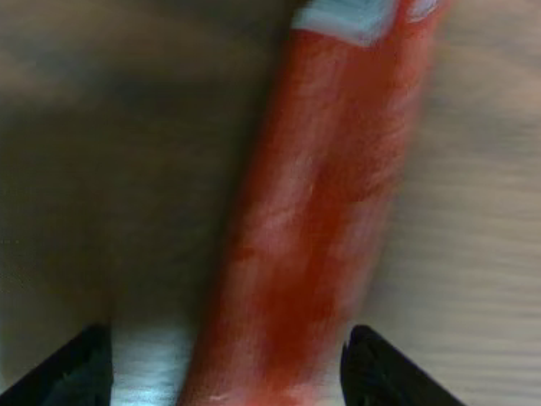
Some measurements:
Could you figure out which of the surface at (190, 252) and the surface at (428, 383) is farther away?
Answer:
the surface at (190, 252)
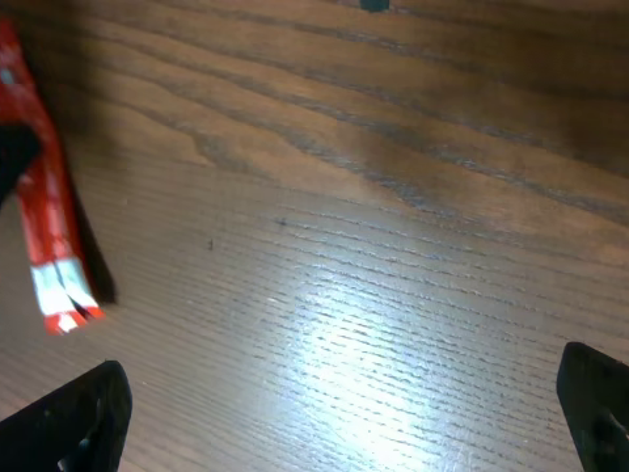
Could you figure out which of the surface at (74, 106) and the surface at (294, 139) is farther away?
Answer:
the surface at (74, 106)
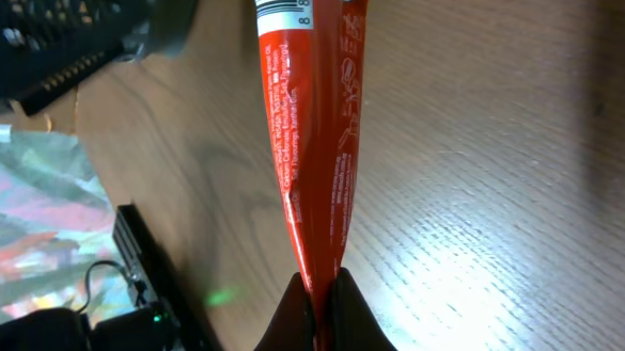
Could you figure out which of the surface at (386, 34) and the surface at (527, 49) is farther away?
Answer:
the surface at (386, 34)
